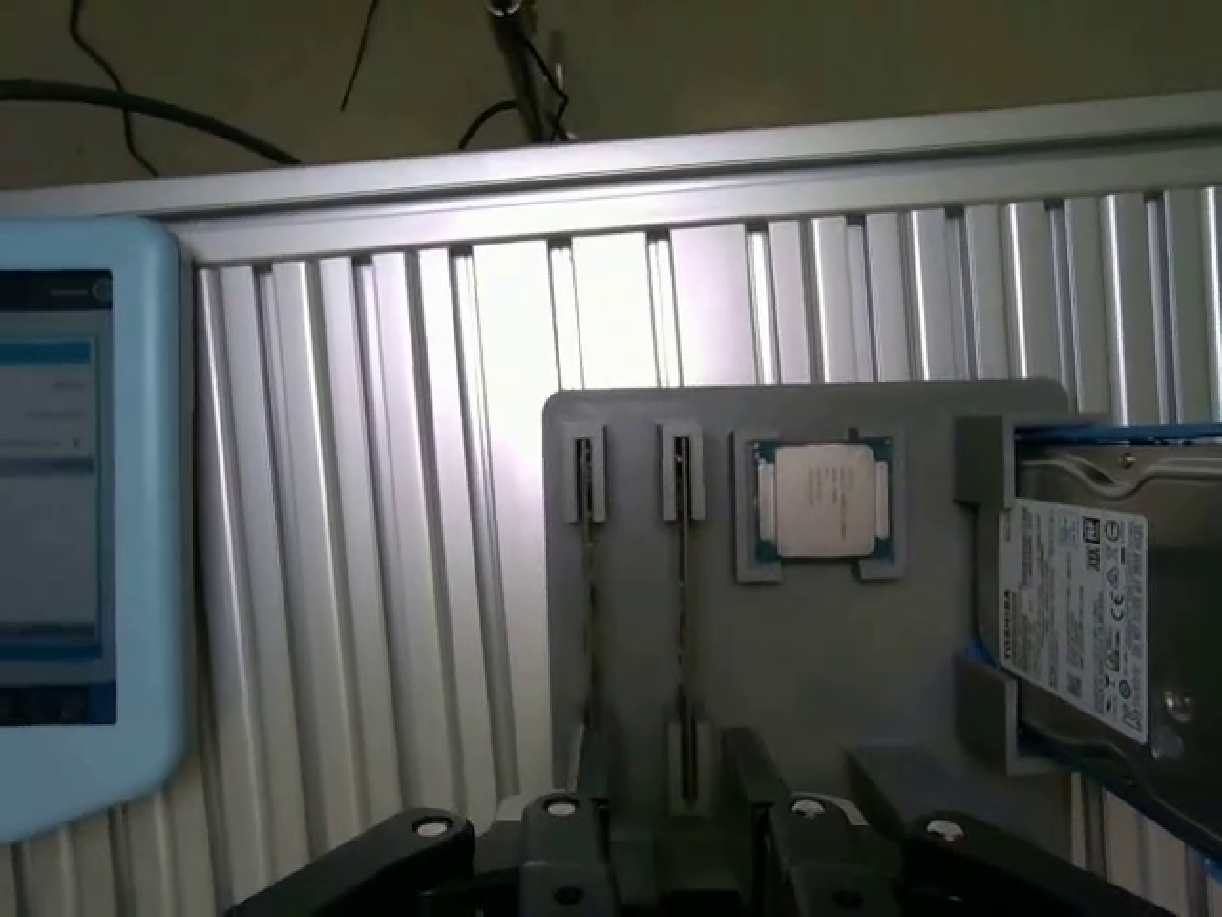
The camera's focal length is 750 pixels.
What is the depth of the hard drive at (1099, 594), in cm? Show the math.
Physical span ≈ 10.6 cm
Endpoints: (1099, 428), (1099, 782)
Span in the image = 782 − 428 = 354 px
Distance = focal length × physical span ÷ span in the image = 750 × 10.6 ÷ 354 = 22.5 cm
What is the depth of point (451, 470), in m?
0.30
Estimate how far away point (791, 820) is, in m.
0.10
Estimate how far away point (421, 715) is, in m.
0.31
